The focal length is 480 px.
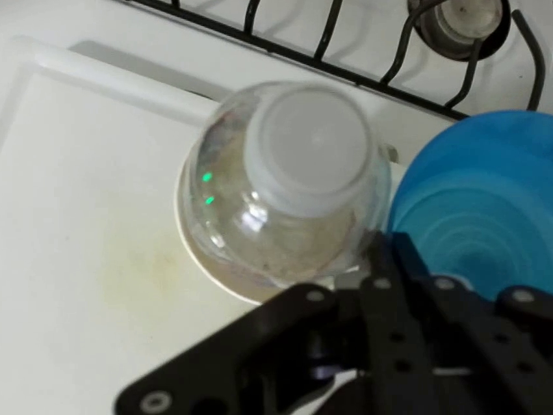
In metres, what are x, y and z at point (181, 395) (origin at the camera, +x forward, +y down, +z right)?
(0.087, 0.034, -0.017)

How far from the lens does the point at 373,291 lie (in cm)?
12.3

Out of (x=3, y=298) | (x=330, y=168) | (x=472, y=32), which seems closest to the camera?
(x=330, y=168)

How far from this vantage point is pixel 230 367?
3.70 inches

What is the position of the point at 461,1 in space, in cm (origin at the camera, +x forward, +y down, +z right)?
(40.9, -17.8, 16.0)

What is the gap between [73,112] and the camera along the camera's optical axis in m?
0.308

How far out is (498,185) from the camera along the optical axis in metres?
0.213

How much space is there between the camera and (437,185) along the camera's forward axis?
21.2 centimetres

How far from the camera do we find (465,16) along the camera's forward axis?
1.347ft

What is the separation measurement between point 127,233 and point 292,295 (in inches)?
8.00

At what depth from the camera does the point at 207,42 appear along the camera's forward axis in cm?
37.0

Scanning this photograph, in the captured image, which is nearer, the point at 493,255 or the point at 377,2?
the point at 493,255

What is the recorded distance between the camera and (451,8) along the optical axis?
408mm

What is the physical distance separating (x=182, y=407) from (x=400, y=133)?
33.4 cm

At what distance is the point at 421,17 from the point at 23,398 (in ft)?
1.347

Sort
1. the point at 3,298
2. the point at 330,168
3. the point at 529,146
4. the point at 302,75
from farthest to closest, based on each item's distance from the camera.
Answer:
1. the point at 302,75
2. the point at 3,298
3. the point at 529,146
4. the point at 330,168

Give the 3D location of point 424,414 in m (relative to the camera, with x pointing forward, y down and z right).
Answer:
(0.073, 0.032, 0.023)

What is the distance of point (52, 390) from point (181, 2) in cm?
29.1

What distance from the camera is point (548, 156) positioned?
201 millimetres

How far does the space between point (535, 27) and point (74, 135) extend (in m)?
0.400

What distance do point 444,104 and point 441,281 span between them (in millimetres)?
312

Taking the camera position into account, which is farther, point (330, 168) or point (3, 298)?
point (3, 298)
